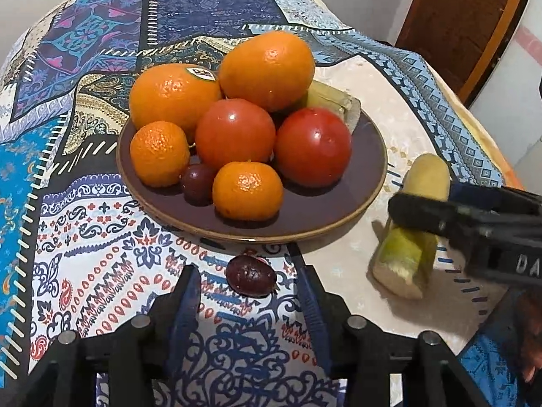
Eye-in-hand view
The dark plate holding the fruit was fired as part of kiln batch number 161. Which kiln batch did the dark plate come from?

Batch 161

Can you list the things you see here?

Oranges, tomatoes, small dark fruits, pale green stalk pieces, a plate, a patterned tablecloth, black grippers

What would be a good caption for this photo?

Robot grippers reach toward a table set with a plate of fruit on a patterned cloth.

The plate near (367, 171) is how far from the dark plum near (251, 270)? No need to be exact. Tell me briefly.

Just about 0.10 m.

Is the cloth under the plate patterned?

Yes, the cloth is covered in colorful patterns.

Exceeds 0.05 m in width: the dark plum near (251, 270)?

no

